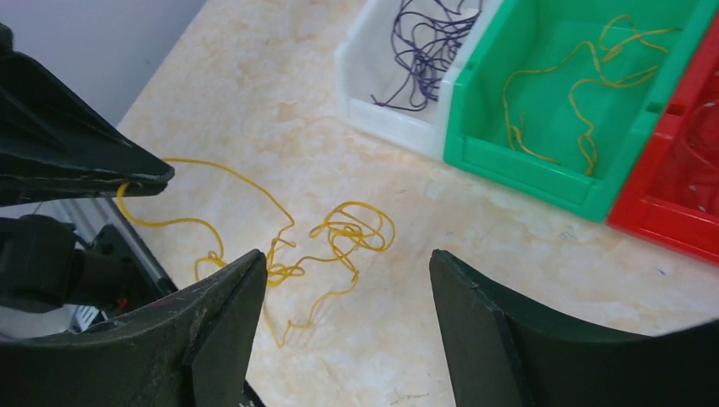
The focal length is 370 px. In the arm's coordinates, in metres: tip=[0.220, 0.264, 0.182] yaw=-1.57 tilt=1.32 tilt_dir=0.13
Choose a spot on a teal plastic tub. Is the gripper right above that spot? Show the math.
Teal plastic tub: pixel (537, 29)
Where the gripper would land: (443, 312)
Error right in the picture ≈ 0.109 m
Error up in the picture ≈ 0.219 m
Picture right, in the arm's axes = (cos(yaw), sin(yaw)) = (cos(-1.57), sin(-1.57)) = (0.001, -1.000)
Picture up, in the arm's axes = (-sin(yaw), cos(yaw)) = (1.000, 0.001)
Move = error right · picture right + error up · picture up = 0.109 · (0.001, -1.000) + 0.219 · (1.000, 0.001) = (0.219, -0.109) m
Goal = tip + move = (0.220, 0.264) + (0.219, -0.109) = (0.439, 0.155) m
Distance to move = √(0.219² + (-0.109)²) = 0.245 m
Lined up (within 0.02 m)? 0.245 ≥ 0.02, so no
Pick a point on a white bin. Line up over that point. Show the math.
White bin: pixel (370, 75)
Where the gripper would land: (443, 312)
Error right in the picture ≈ -0.039 m
Error up in the picture ≈ 0.217 m
Picture right, in the arm's axes = (cos(yaw), sin(yaw)) = (cos(-1.57), sin(-1.57)) = (0.001, -1.000)
Picture up, in the arm's axes = (-sin(yaw), cos(yaw)) = (1.000, 0.001)
Move = error right · picture right + error up · picture up = -0.039 · (0.001, -1.000) + 0.217 · (1.000, 0.001) = (0.217, 0.039) m
Goal = tip + move = (0.220, 0.264) + (0.217, 0.039) = (0.437, 0.303) m
Distance to move = √(0.217² + 0.039²) = 0.220 m
Lined up before the move (within 0.02 m)? 0.220 ≥ 0.02, so no
